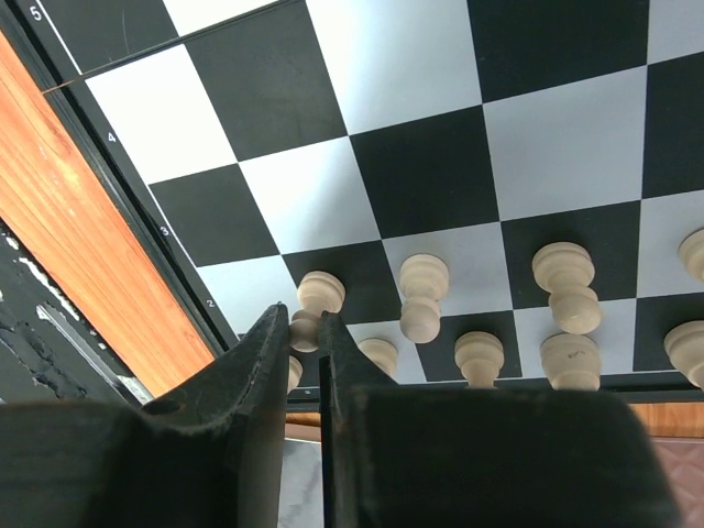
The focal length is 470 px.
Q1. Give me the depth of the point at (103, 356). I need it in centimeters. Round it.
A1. 26 cm

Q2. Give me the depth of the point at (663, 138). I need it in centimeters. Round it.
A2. 12 cm

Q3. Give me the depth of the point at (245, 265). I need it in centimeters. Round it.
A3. 17 cm

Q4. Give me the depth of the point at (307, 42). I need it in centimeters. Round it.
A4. 12 cm

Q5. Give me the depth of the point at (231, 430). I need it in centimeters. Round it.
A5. 6 cm

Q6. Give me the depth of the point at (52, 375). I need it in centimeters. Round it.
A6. 27 cm

